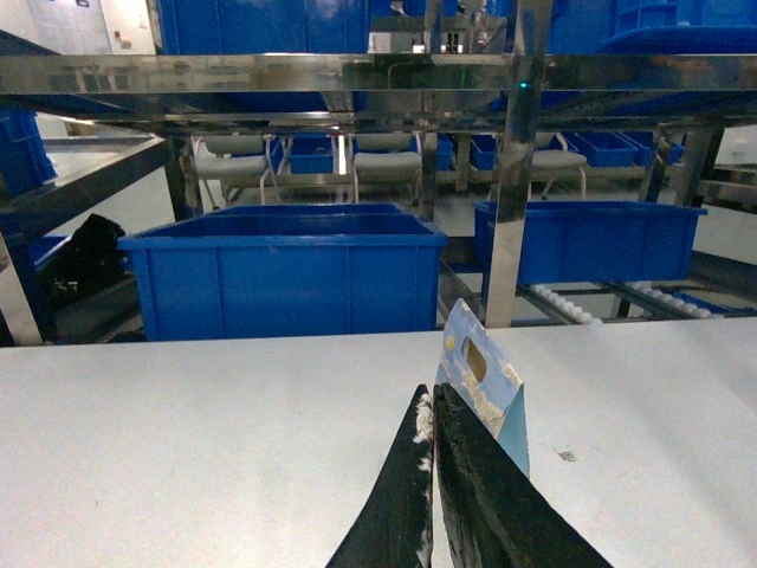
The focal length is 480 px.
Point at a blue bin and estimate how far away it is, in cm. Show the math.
Position in the image: (376, 283)
Opposite edges: (136, 276), (437, 266)
Span in pixels = √((437 − 136)² + (276 − 266)²) = 301 px
Physical span ≈ 43.7 cm
Distance = focal length × physical span ÷ span in pixels = 480 × 43.7 ÷ 301 = 69.7 cm
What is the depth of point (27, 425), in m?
0.499
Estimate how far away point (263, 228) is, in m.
1.009
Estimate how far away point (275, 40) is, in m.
0.759
